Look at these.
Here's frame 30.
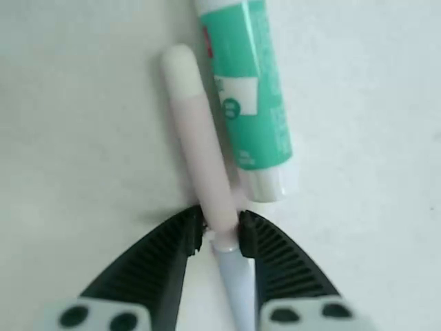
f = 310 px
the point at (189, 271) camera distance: 15.8 cm
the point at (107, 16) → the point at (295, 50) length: 7.3 cm
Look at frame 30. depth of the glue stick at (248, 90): 11.3 cm
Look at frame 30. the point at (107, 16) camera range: 11.5 cm
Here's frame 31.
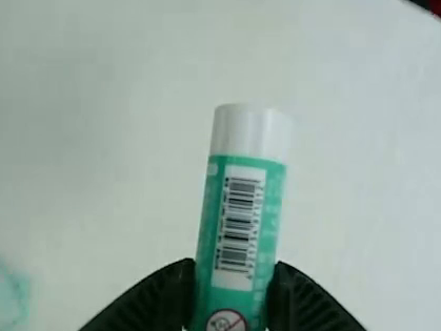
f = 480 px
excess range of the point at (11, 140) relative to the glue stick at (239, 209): 13.5 cm
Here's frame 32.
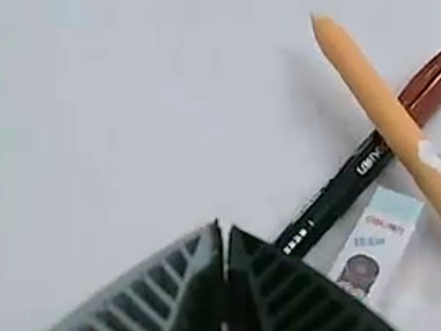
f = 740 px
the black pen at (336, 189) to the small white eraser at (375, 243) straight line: 2.0 cm
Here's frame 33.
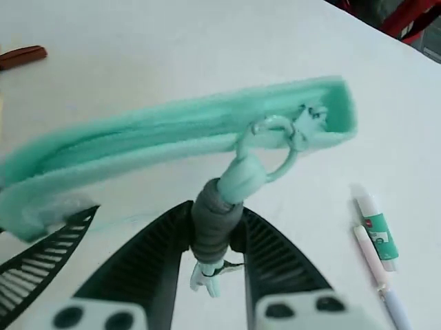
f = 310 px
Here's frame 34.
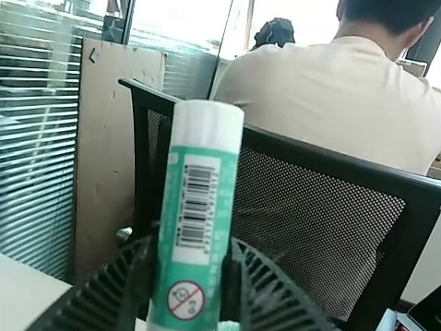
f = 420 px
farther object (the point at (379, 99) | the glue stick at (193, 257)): the point at (379, 99)
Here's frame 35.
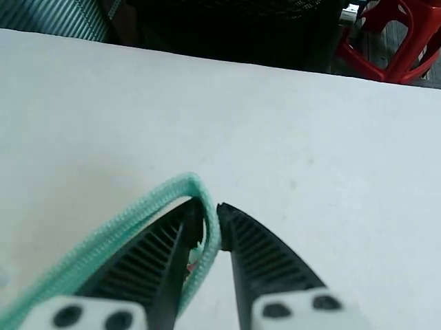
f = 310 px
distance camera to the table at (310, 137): 30.5 cm
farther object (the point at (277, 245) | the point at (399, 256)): the point at (399, 256)
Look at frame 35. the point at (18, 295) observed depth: 27.6 cm
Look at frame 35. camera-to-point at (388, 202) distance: 28.9 cm
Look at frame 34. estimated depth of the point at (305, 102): 64.2 cm
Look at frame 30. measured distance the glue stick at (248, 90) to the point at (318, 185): 6.4 cm
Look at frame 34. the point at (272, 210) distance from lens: 56.4 cm
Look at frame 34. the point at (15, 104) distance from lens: 81.2 cm
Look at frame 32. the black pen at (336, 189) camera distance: 20.0 cm
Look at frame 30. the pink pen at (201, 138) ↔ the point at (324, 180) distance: 6.9 cm
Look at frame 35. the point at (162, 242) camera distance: 10.6 cm
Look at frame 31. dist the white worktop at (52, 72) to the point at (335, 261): 19.2 cm
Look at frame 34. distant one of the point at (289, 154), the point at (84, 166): the point at (84, 166)
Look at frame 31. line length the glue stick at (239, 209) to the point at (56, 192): 16.3 cm
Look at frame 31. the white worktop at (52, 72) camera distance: 26.7 cm
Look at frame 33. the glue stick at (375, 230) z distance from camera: 34.9 cm
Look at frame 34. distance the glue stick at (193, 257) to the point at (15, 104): 81.0 cm
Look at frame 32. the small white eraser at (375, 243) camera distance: 18.7 cm
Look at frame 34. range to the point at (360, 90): 64.1 cm
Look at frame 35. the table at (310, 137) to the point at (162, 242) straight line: 23.2 cm
